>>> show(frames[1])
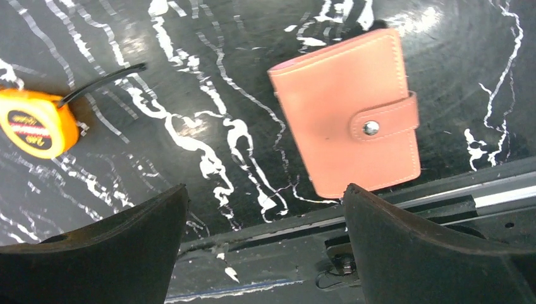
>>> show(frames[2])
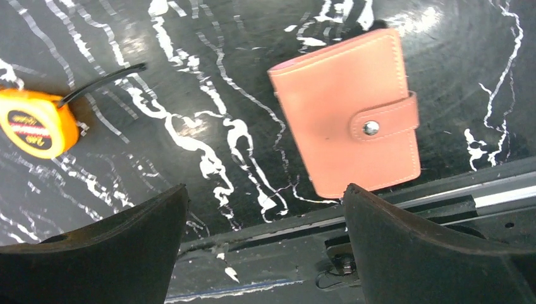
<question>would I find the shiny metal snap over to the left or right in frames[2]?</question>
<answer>right</answer>
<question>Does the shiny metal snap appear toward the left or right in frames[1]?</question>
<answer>right</answer>
